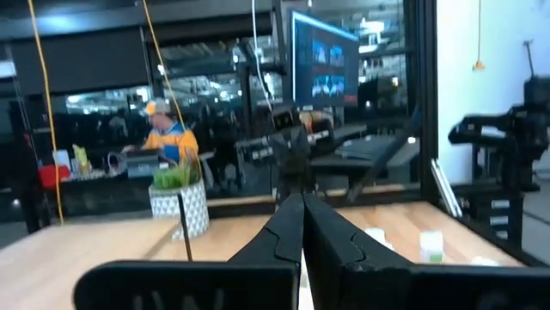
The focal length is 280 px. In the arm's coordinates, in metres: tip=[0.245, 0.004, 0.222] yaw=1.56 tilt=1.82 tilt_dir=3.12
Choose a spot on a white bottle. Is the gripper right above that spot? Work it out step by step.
White bottle: at (432, 253)
Going straight down, the gripper lands: below the picture
Offset right in the picture ≈ 0.218 m
Offset up in the picture ≈ 0.309 m
Picture right, in the arm's axes = (cos(yaw), sin(yaw)) = (cos(1.56), sin(1.56)) = (0.011, 1.000)
Picture up, in the arm's axes = (-sin(yaw), cos(yaw)) = (-1.000, 0.011)
Move = offset right · picture right + offset up · picture up = 0.218 · (0.011, 1.000) + 0.309 · (-1.000, 0.011) = (-0.307, 0.221) m
Target = tip + move = (0.245, 0.004) + (-0.307, 0.221) = (-0.062, 0.225) m
Distance to move = √((-0.307)² + 0.221²) = 0.378 m
Lined up (within 0.02 m)? 0.378 ≥ 0.02, so no
